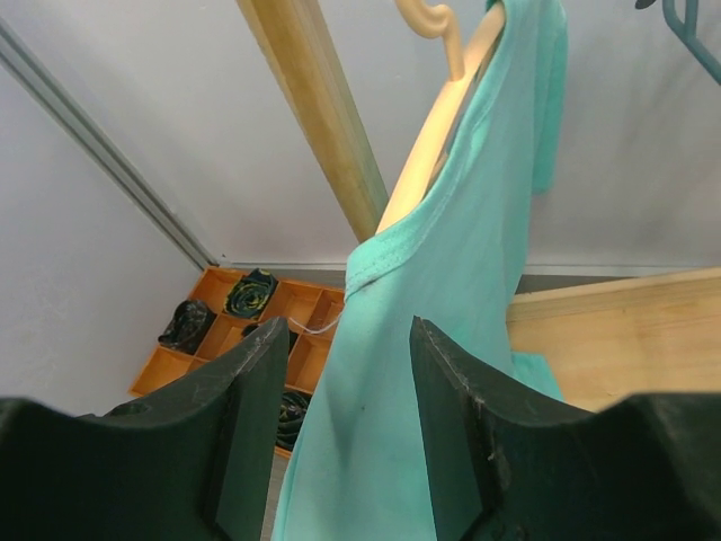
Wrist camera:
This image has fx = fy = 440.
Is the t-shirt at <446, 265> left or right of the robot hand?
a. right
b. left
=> a. right
